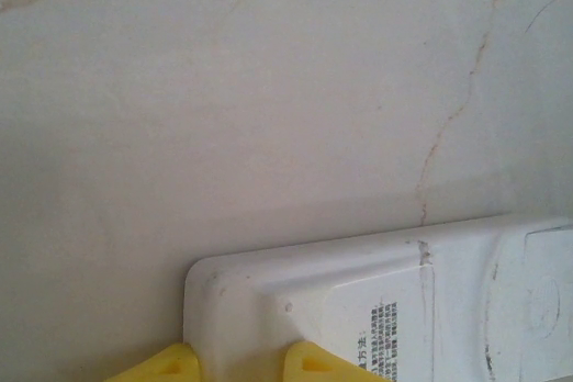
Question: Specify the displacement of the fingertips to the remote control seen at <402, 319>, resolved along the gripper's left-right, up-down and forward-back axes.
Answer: 39 millimetres to the right, then 0 millimetres up, then 16 millimetres forward

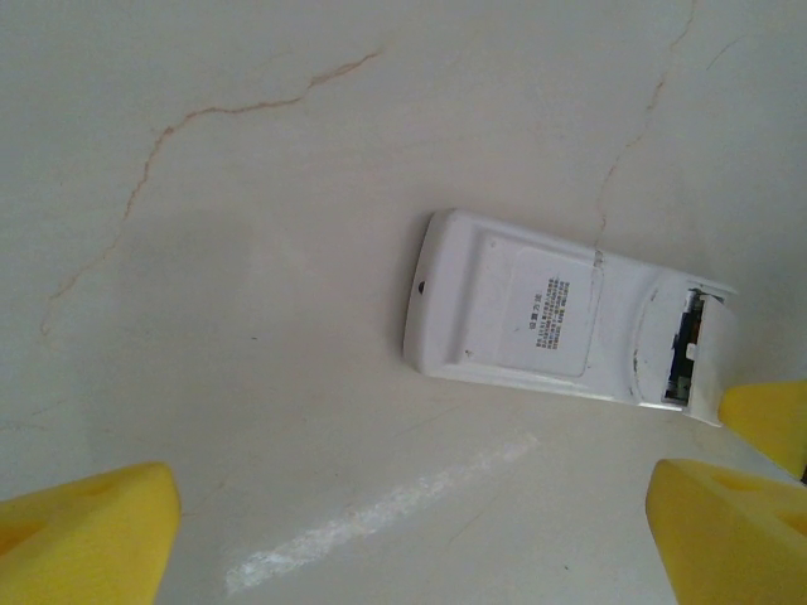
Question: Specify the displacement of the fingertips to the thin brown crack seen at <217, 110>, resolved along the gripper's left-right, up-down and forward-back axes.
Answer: 55 millimetres to the left, then 60 millimetres up, then 80 millimetres forward

